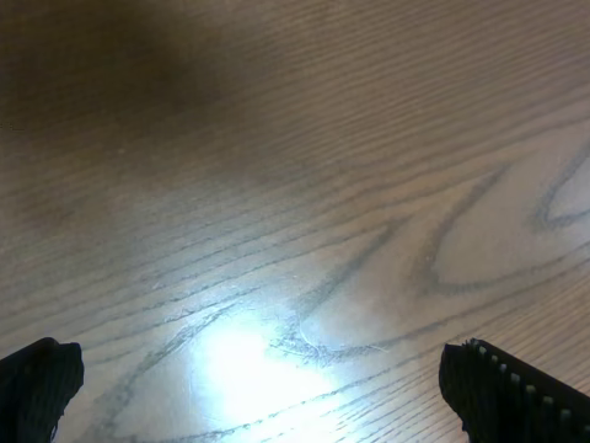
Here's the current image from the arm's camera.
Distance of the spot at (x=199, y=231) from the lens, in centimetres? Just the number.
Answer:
21.1
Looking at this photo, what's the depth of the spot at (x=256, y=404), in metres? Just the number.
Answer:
0.229
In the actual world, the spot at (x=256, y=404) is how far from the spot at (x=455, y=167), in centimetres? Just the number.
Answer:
18.9
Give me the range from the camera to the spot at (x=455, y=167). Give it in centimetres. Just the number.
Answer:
26.0
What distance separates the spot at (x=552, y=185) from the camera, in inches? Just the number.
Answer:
11.3
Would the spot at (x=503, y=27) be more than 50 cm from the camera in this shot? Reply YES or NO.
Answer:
NO
